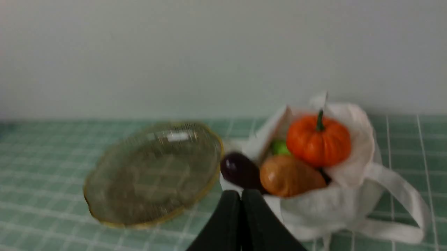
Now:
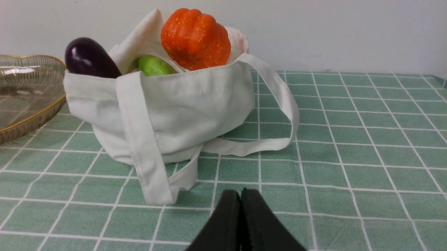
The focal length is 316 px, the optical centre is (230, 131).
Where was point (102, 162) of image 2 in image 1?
hidden
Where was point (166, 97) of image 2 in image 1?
[303, 213]
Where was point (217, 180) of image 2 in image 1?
out of view
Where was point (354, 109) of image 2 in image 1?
out of view
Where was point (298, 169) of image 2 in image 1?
out of view
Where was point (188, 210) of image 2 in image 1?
out of view
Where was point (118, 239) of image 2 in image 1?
out of view
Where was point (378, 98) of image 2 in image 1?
out of view
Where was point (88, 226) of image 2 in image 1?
out of view
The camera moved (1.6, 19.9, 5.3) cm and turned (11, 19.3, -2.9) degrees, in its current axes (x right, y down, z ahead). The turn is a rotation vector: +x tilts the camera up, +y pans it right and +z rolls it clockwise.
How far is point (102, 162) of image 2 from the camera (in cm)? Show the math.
In image 1: hidden, so can't triangulate
Estimated depth ≈ 36.5 cm
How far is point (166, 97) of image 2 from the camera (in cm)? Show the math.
In image 1: (303, 213)
Lens distortion: small
Corrected for the turn = (303, 213) rotated by (-11, -19.3, 2.9) degrees = (190, 281)
Disparity in y = 281 − 97 = 184 px
Pixels from centre = 281 − 131 = 150 px
Depth = (focal length × move down − pixels from centre × move ahead) ÷ disparity = (316 × 19.9 − 150 × 5.3) ÷ 184 = (6288.4 − 795) ÷ 184 = 5493.4 ÷ 184 = 29.9 cm
